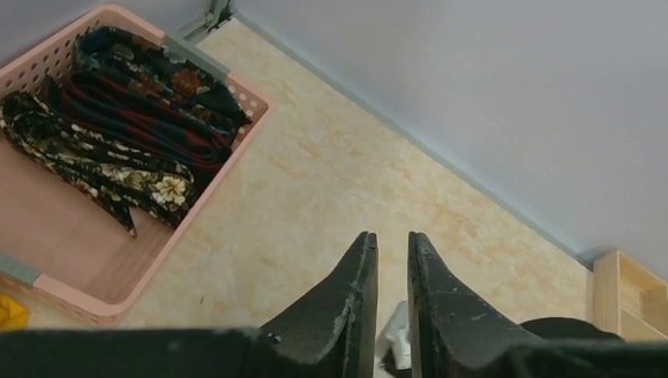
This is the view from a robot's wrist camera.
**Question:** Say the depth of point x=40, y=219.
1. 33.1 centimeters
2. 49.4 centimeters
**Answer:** 2

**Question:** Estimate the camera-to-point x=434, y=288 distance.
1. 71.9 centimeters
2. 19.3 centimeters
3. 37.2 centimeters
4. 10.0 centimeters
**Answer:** 4

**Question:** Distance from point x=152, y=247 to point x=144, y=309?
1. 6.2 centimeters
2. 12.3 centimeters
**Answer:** 1

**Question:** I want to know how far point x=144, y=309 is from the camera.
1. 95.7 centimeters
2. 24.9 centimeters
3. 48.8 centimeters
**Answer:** 3

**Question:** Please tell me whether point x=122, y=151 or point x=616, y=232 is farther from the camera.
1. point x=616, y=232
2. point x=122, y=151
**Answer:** 1

